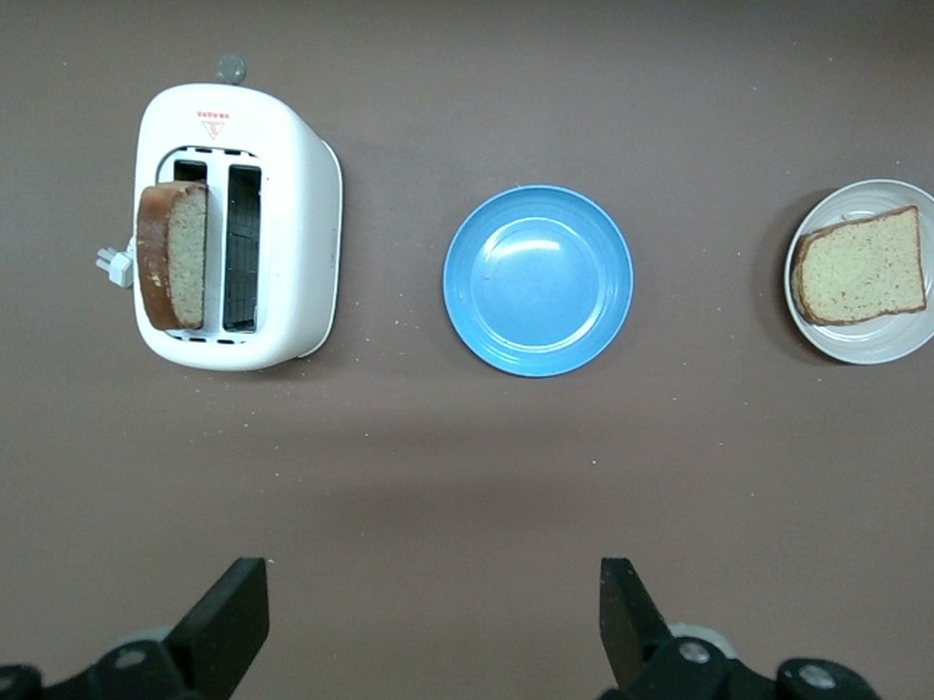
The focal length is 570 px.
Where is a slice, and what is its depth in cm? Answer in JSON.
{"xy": [857, 273], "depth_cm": 60.4}
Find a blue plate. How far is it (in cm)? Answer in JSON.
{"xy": [540, 263], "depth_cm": 60.5}
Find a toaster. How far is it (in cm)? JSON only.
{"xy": [228, 137], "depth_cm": 42.8}
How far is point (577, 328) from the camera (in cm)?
61.3
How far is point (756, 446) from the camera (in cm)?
64.8
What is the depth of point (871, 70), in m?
0.604
